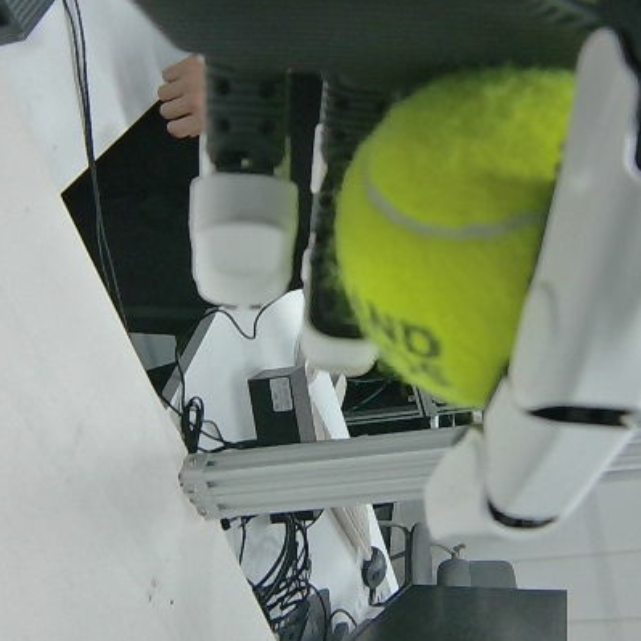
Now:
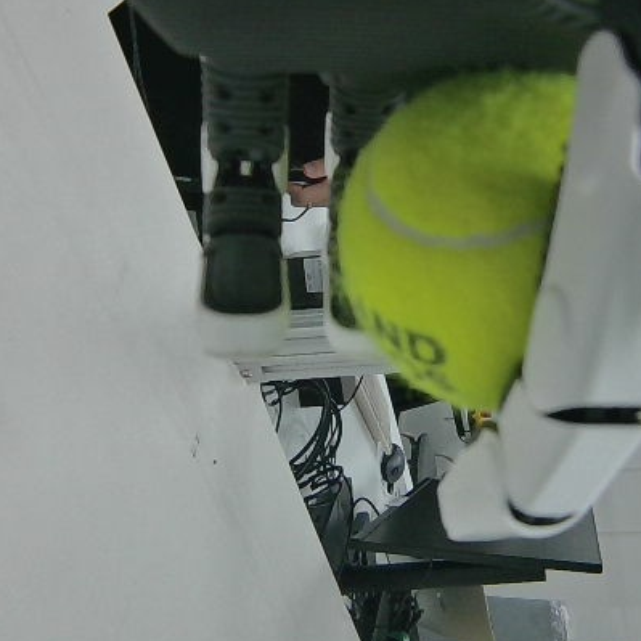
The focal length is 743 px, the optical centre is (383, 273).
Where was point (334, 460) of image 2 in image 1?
[306, 576]
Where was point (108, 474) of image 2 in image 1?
[62, 632]
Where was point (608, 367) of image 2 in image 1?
moved
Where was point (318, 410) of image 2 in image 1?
[289, 526]
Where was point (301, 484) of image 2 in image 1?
[268, 606]
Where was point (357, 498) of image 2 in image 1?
[334, 610]
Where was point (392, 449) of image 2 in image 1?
[373, 553]
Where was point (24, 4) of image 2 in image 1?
out of view
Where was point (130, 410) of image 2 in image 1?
[85, 566]
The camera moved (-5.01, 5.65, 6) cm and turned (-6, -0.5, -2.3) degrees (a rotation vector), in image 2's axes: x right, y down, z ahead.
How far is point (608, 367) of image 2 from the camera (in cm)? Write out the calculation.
Same point in image 1: it moved, so can't triangulate
Depth ≈ 8.7 cm
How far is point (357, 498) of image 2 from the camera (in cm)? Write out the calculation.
Same point in image 1: (334, 610)
Lens distortion: small
With the camera's turn undone = (334, 610) rotated by (6, 0.5, 2.3) degrees = (331, 518)
Shift in x = 331 - 357 = -26 px
Pixels from centre = 331 - 383 = -52 px
Depth = (focal length × move right - pixels from centre × move ahead) / shift = (743 × (-5.01) - (-52) × 6) / (-26) = (-3722.43 - (-312)) / (-26) = -3410.43 / (-26) = 131.2 cm
